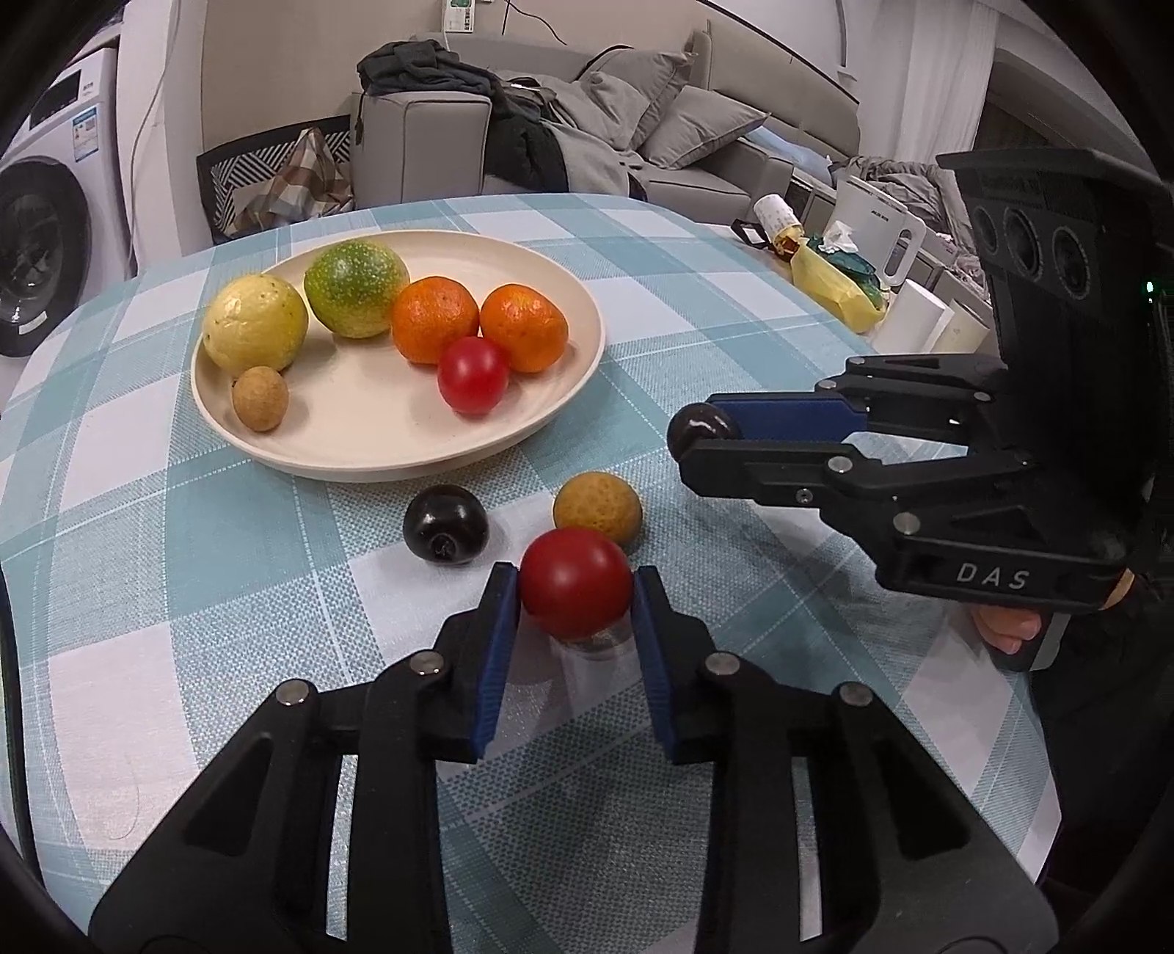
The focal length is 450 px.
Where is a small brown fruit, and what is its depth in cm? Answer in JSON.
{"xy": [258, 392], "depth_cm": 17.4}
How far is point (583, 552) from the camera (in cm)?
12.3
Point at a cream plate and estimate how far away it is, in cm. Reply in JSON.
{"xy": [368, 415], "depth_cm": 21.5}
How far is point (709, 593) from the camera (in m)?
0.186
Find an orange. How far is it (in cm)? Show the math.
Pixel: (519, 319)
Edge pixels: (494, 290), (554, 362)
Size in pixels = sqrt((554 - 494)^2 + (362 - 290)^2) = 94 px
True size: about 5.0 cm
Distance from the camera = focal length * true size / size in pixels = 450 * 5.0 / 94 = 23.9 cm
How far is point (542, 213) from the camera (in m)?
0.468
